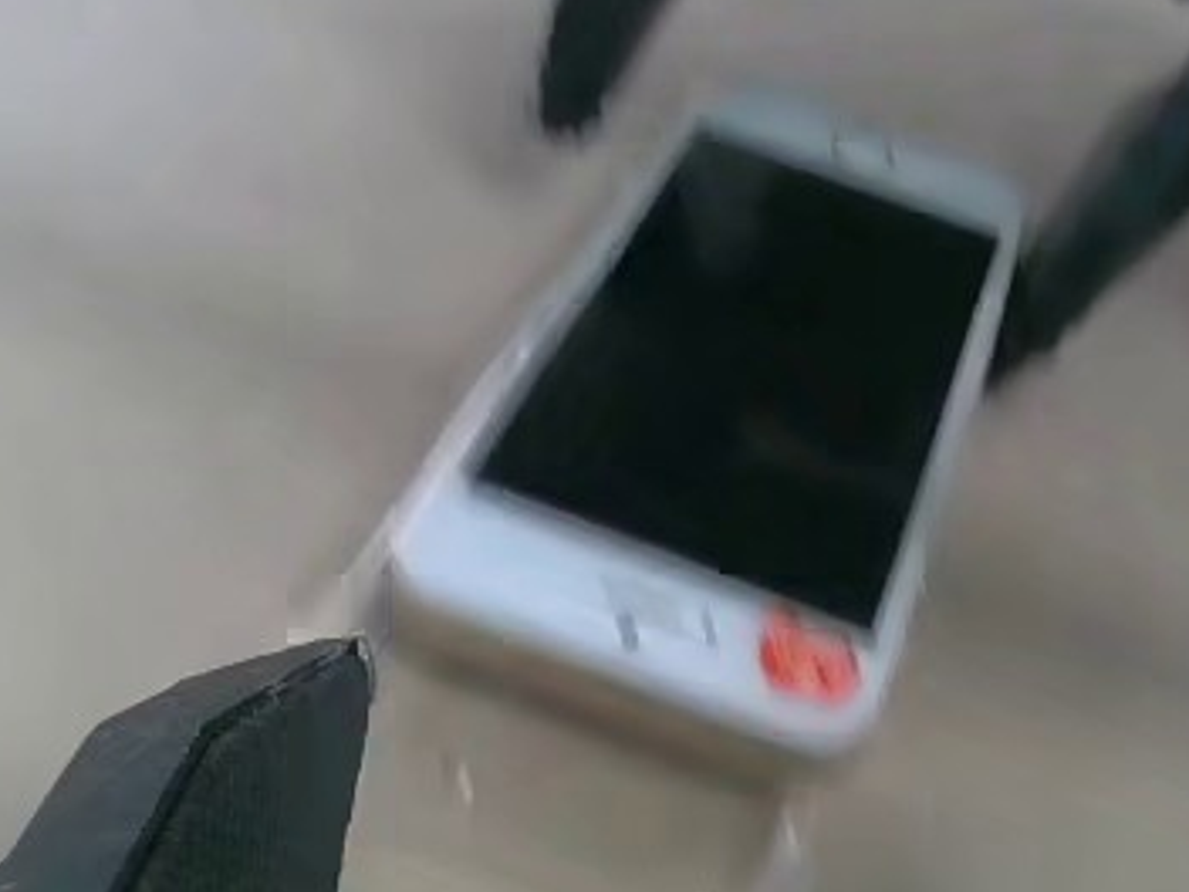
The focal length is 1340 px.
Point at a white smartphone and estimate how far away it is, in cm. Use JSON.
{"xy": [670, 518], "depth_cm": 15.9}
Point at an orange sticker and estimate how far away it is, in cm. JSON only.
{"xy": [812, 663], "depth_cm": 15.0}
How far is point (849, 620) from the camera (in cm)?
15.5
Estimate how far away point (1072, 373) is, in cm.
20.9
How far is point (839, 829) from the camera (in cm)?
14.6
